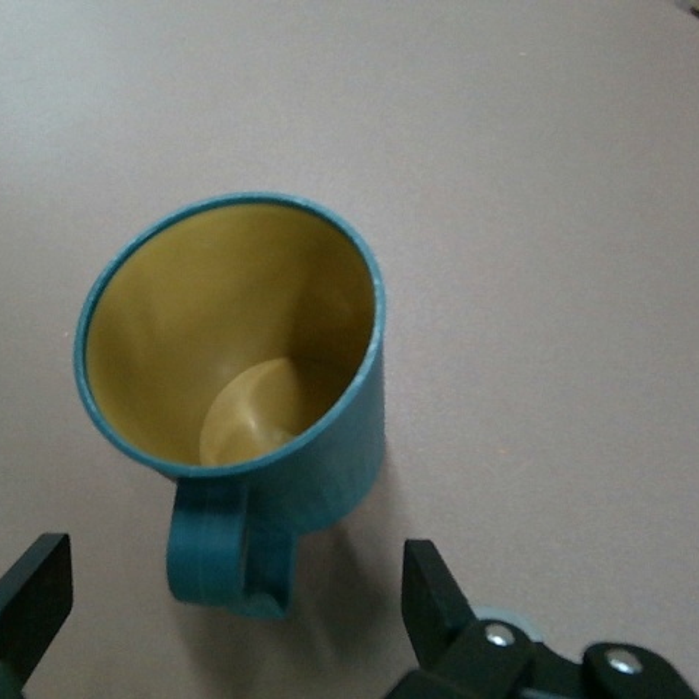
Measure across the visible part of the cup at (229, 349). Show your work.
Physical span ≈ 10.8 cm
Edges: (229, 195), (229, 607)
Apparent span = 607 − 195 = 412 px
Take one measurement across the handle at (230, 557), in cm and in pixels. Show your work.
Physical span ≈ 2.8 cm
Edges: (224, 605), (241, 484)
Apparent span = √((241 − 224)² + (605 − 484)²) = 122 px
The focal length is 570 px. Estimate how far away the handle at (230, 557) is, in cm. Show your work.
Depth = focal length × physical span ÷ apparent span = 570 × 2.8 ÷ 122 = 13.1 cm
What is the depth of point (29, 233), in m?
0.31
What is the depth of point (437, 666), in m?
0.09
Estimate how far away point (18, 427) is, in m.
0.25
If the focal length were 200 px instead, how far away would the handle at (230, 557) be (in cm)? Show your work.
Depth = focal length × physical span ÷ apparent span = 200 × 2.8 ÷ 122 = 4.6 cm
